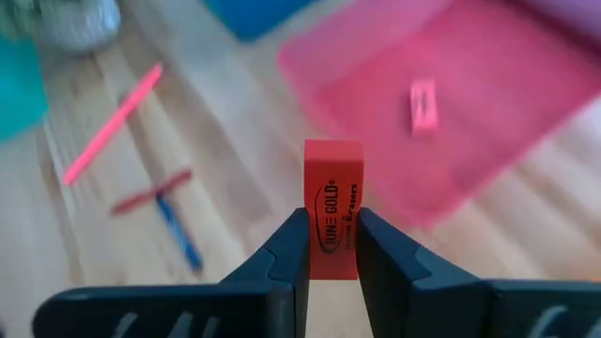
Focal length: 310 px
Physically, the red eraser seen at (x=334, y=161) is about 48 mm in length.
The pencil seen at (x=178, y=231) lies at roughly 274 mm from the camera.
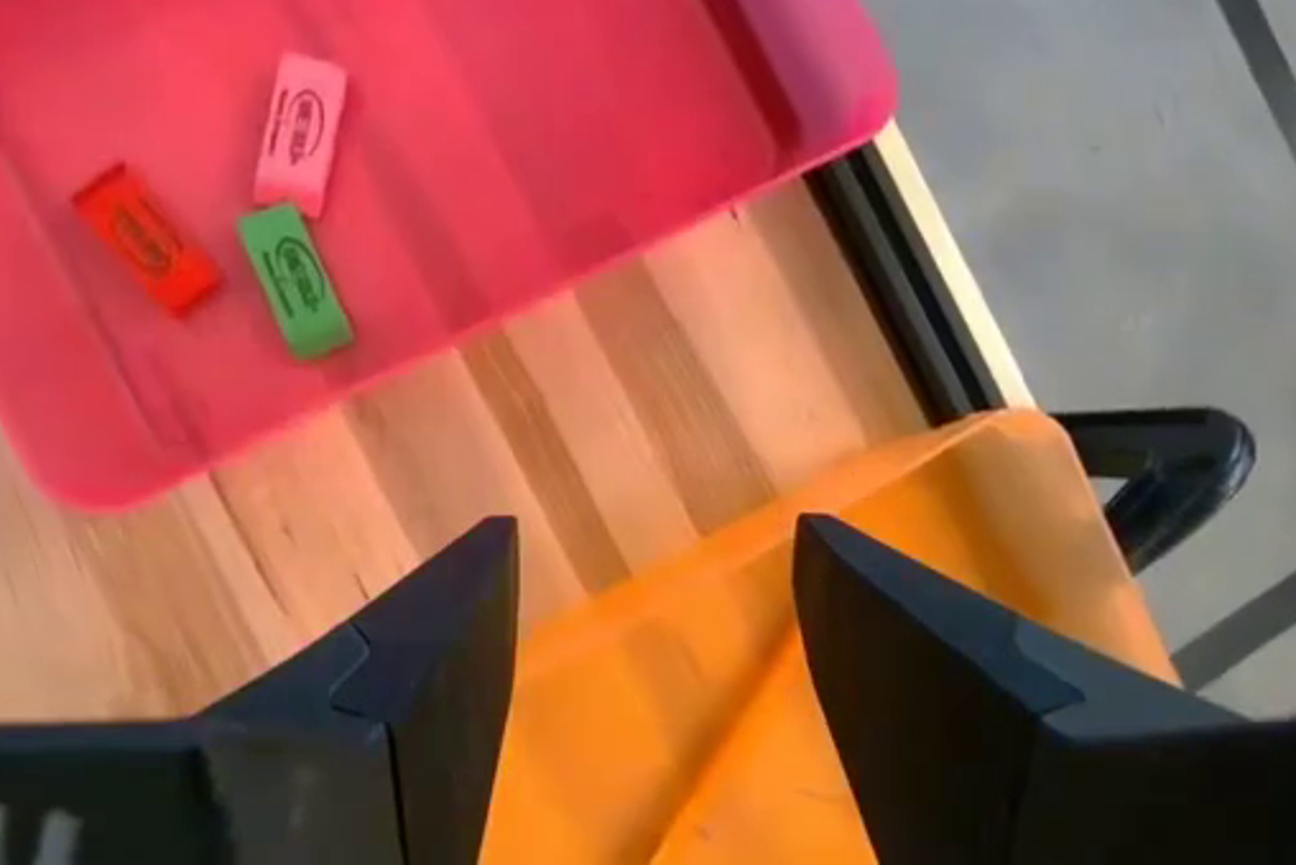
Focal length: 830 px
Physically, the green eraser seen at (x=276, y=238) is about 49 mm in length.
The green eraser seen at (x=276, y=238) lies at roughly 264 mm from the camera.
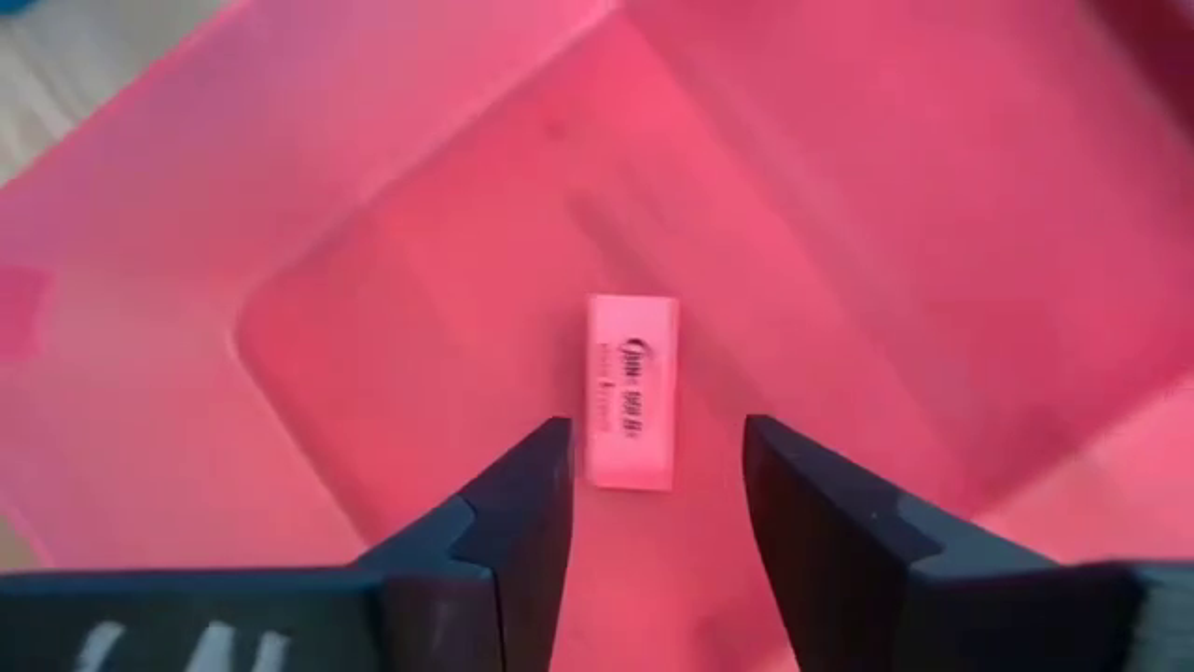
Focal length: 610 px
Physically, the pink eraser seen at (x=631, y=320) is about 49 mm in length.
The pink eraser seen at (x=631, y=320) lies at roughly 154 mm from the camera.
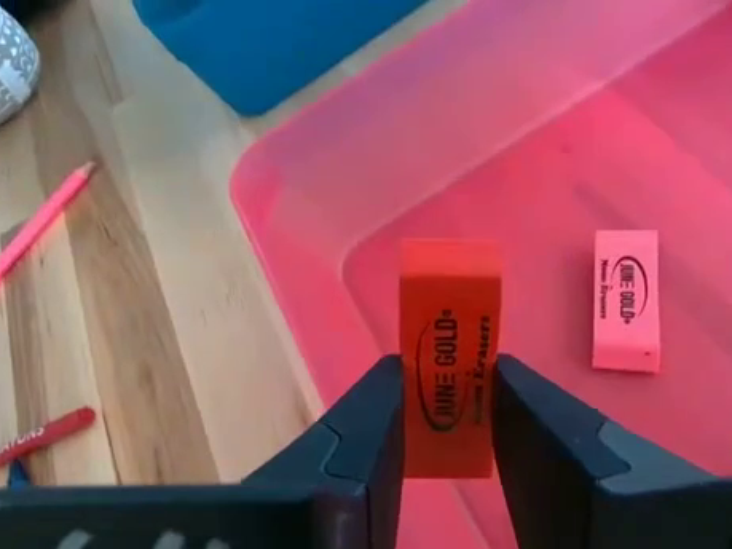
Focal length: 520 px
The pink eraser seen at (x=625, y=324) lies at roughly 173 mm from the camera.
